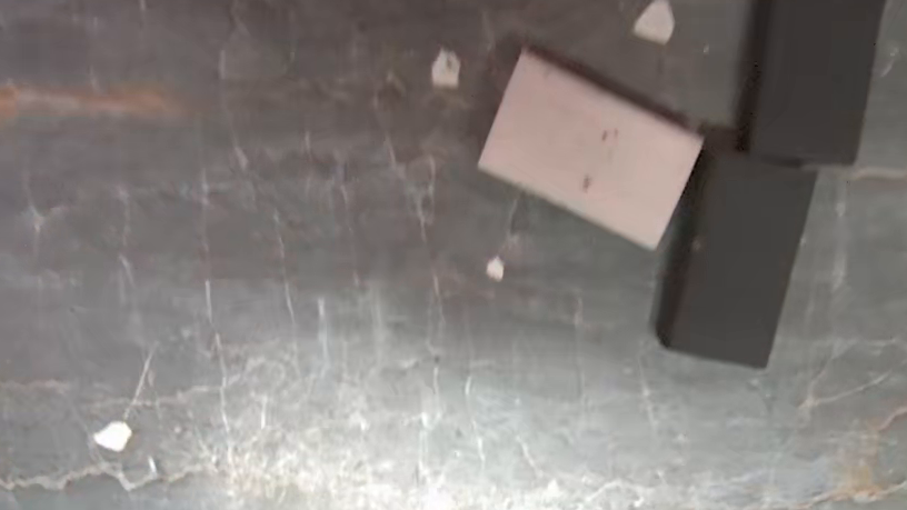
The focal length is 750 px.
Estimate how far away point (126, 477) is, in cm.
18.7
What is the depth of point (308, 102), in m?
0.171
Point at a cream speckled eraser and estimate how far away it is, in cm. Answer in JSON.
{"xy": [582, 148], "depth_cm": 16.4}
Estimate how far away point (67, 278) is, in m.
0.177
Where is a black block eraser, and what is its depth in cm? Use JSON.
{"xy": [746, 213], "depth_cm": 16.8}
